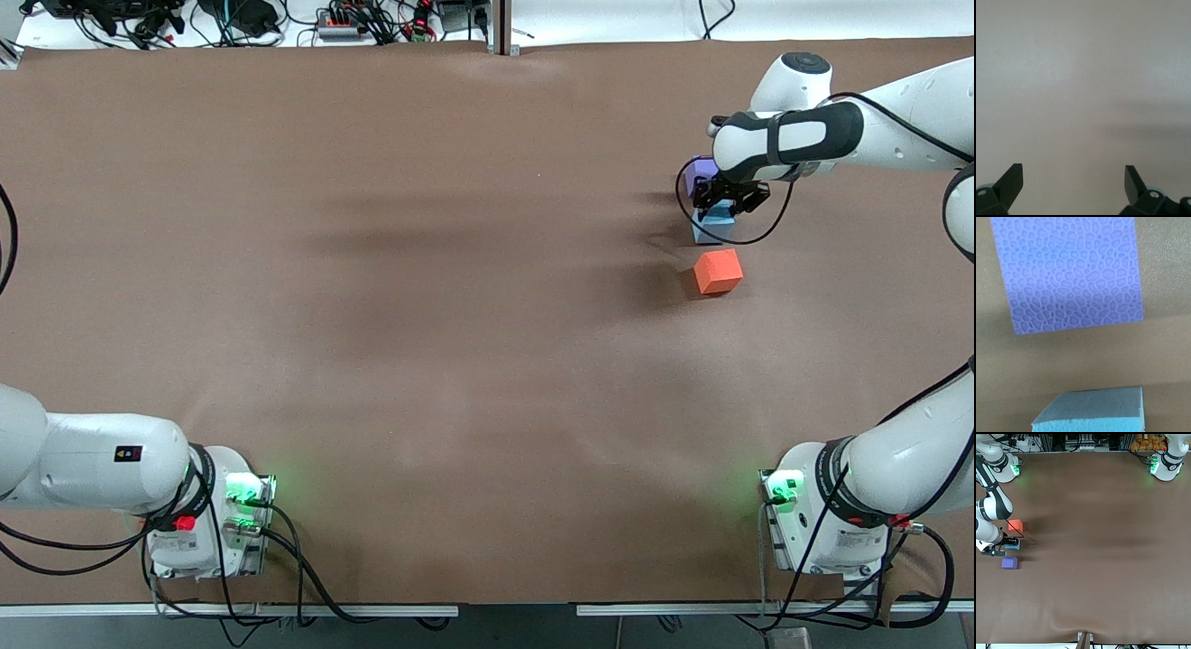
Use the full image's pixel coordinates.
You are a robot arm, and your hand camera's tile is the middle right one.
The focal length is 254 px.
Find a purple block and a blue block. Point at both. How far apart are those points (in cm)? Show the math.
Purple block: pixel (1068, 263), depth ≈ 15.0 cm
Blue block: pixel (1090, 427), depth ≈ 12.9 cm
Difference across the image ≈ 9.3 cm
Depth difference = 15.0 - 12.9 = 2.1 cm
Distance = √(difference across the image² + depth difference²) = √(9.3² + 2.1²) = 9.5 cm
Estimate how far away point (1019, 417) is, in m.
0.186
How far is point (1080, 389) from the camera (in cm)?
17.8
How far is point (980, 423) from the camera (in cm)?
18.9
